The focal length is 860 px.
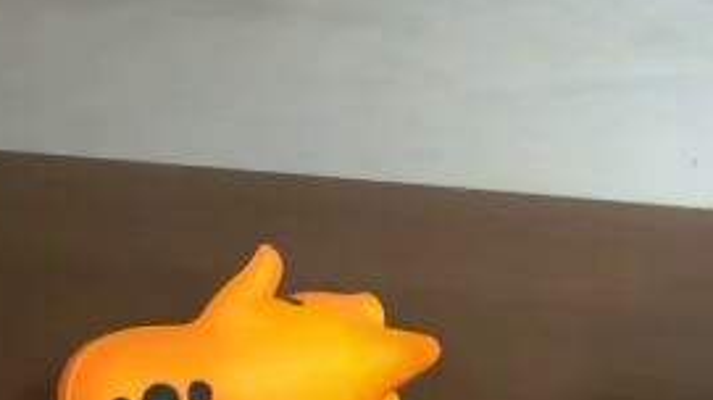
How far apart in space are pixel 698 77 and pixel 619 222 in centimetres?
10.6

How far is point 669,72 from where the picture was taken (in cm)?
57.4

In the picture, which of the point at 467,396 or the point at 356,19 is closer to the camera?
the point at 467,396

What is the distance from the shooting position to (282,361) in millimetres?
324

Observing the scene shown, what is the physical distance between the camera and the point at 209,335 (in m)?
0.32

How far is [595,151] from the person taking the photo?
0.60 meters

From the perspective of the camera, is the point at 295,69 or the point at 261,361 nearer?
the point at 261,361

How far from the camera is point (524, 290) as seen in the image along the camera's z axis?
492 millimetres

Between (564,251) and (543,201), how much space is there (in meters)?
0.08

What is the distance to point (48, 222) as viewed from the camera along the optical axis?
0.55 meters

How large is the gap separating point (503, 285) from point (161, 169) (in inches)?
11.06

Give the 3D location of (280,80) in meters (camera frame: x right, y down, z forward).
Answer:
(-0.054, -0.083, 0.611)

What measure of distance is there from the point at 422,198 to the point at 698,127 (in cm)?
19.2

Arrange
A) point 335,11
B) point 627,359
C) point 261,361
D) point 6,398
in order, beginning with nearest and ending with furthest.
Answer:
point 261,361
point 6,398
point 627,359
point 335,11

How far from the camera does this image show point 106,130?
645 millimetres

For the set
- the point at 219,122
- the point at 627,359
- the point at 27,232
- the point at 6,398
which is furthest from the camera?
the point at 219,122

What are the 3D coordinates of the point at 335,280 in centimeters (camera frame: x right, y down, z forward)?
(-1.3, 4.7, 49.7)

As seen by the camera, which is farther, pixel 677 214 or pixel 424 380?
pixel 677 214

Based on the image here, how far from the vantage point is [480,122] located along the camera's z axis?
60.4cm

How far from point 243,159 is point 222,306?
1.033ft

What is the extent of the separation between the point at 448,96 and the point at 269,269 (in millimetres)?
293

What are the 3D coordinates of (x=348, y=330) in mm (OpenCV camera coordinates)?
(-3, 53, 342)

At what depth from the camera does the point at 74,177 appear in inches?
24.36
